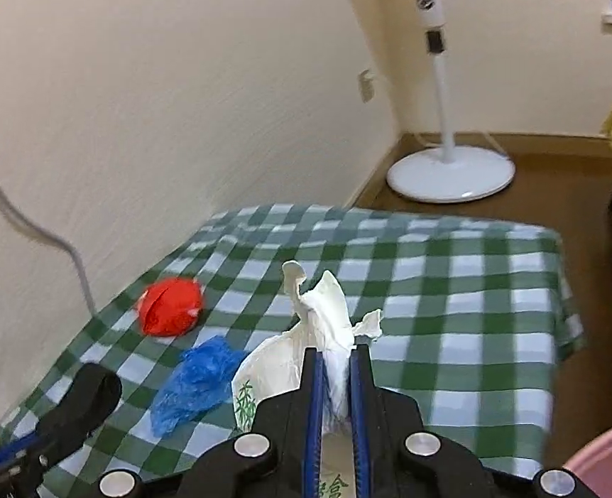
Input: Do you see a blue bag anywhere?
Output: yep
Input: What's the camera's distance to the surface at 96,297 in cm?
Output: 48.1
